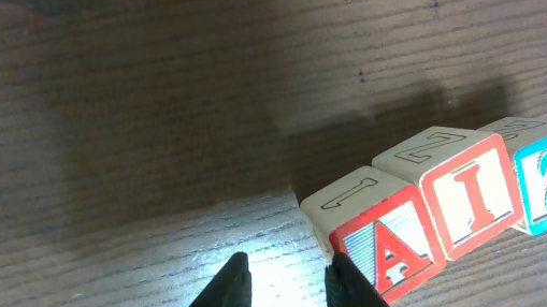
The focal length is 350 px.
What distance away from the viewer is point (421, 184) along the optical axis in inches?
3.80

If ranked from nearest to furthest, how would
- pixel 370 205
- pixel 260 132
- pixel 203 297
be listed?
pixel 203 297 → pixel 370 205 → pixel 260 132

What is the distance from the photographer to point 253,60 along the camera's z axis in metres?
0.112

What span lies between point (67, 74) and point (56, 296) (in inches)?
2.69

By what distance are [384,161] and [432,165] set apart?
2.1 centimetres

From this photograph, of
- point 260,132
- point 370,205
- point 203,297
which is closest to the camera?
point 203,297

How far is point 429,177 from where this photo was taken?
0.097m

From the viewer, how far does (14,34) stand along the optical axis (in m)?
0.098

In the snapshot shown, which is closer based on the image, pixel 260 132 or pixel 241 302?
pixel 241 302

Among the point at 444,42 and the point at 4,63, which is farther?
the point at 444,42

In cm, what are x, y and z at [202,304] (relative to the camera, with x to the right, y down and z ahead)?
(-1.4, 3.0, 6.9)

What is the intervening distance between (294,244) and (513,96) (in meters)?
0.104

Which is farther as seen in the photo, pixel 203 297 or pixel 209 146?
pixel 209 146

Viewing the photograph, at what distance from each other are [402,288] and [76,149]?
4.10 inches

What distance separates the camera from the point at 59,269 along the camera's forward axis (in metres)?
0.109

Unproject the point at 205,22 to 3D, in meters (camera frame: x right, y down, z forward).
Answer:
(-0.021, -0.041, 0.108)

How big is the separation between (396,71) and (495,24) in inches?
1.81

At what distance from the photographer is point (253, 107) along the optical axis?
0.114 metres

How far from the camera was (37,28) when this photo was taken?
99mm

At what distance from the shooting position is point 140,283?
0.115 meters

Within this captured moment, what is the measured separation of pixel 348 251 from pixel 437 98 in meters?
0.071

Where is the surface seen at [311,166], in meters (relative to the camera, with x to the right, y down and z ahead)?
(0.013, 0.005, 0.121)

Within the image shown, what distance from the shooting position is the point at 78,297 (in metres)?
0.112
